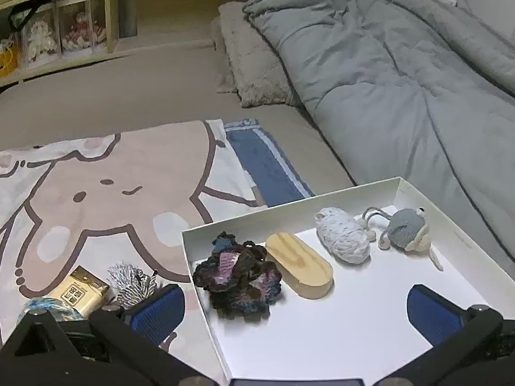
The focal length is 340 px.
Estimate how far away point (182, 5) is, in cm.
107.0
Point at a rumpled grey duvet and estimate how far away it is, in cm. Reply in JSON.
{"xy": [432, 96], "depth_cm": 54.1}
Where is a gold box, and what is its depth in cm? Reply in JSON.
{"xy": [80, 293], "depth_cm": 30.0}
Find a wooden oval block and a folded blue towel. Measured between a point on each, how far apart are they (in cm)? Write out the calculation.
Wooden oval block: pixel (299, 265), depth ≈ 36.2 cm
Folded blue towel: pixel (265, 164), depth ≈ 53.7 cm
Offset in the image plane ≈ 14.4 cm
Depth offset = 53.7 − 36.2 = 17.5 cm
Straight-line distance = √(offset in the image plane² + depth offset²) = √(14.4² + 17.5²) = 22.7 cm
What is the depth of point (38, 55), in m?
0.812
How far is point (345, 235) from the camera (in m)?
0.385
